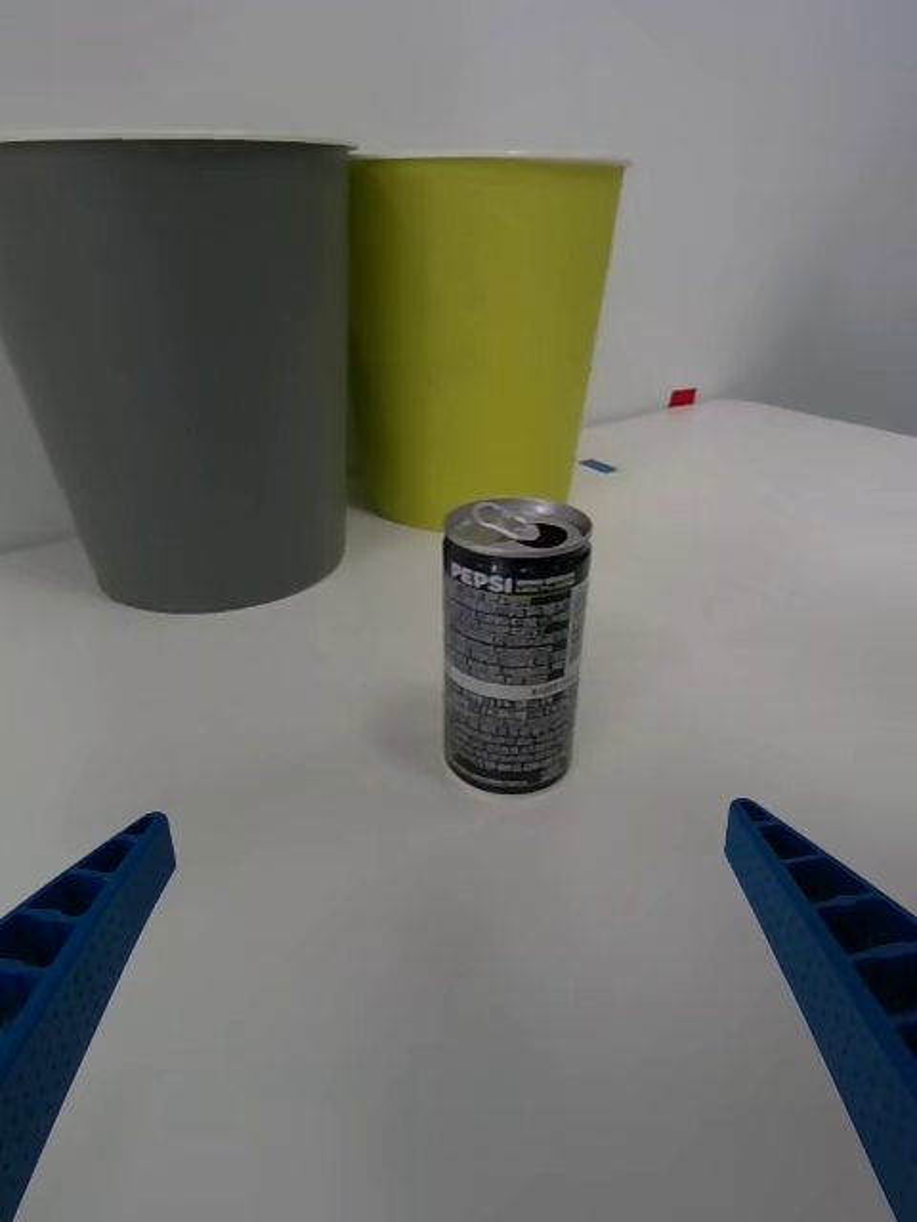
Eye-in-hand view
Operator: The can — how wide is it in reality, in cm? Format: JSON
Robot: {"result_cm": 4.8}
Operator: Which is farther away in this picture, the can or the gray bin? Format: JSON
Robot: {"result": "gray bin"}
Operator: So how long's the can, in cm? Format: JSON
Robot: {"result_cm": 11.1}
